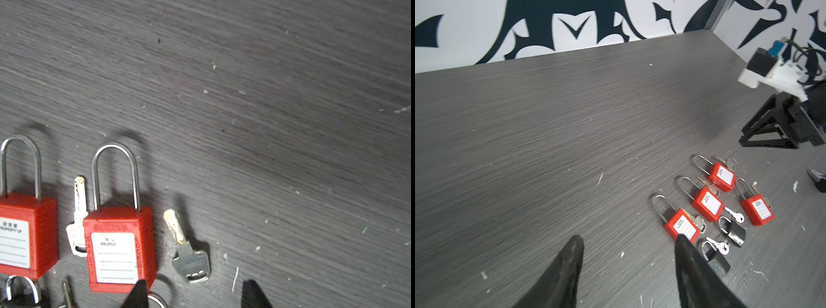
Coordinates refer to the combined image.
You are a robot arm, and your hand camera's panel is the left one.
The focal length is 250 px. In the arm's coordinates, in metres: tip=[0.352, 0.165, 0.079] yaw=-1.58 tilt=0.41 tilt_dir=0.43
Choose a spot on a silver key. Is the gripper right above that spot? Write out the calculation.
Silver key: pixel (188, 255)
Where the gripper would land: (214, 220)
Offset right in the picture: about -0.017 m
Offset up in the picture: about -0.023 m
Picture right, in the arm's axes = (cos(yaw), sin(yaw)) = (cos(-1.58), sin(-1.58)) = (-0.009, -1.000)
Picture up, in the arm's axes = (-sin(yaw), cos(yaw)) = (1.000, -0.009)
Move = offset right * picture right + offset up * picture up = -0.017 * (-0.009, -1.000) + (-0.023) * (1.000, -0.009) = (-0.023, 0.017) m
Target = tip + move = (0.352, 0.165) + (-0.023, 0.017) = (0.329, 0.182) m
Distance to move = sqrt((-0.023)^2 + 0.017^2) = 0.029 m
Lined up (within 0.02 m)? 0.029 >= 0.02, so no
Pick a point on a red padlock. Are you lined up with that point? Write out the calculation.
Red padlock: pixel (118, 248)
Where the gripper would land: (214, 220)
Offset right in the picture: about -0.056 m
Offset up in the picture: about -0.012 m
Picture right, in the arm's axes = (cos(yaw), sin(yaw)) = (cos(-1.58), sin(-1.58)) = (-0.009, -1.000)
Picture up, in the arm's axes = (-sin(yaw), cos(yaw)) = (1.000, -0.009)
Move = offset right * picture right + offset up * picture up = -0.056 * (-0.009, -1.000) + (-0.012) * (1.000, -0.009) = (-0.011, 0.056) m
Target = tip + move = (0.352, 0.165) + (-0.011, 0.056) = (0.341, 0.221) m
Distance to move = sqrt((-0.011)^2 + 0.056^2) = 0.057 m
Lined up (within 0.02 m)? 0.057 >= 0.02, so no
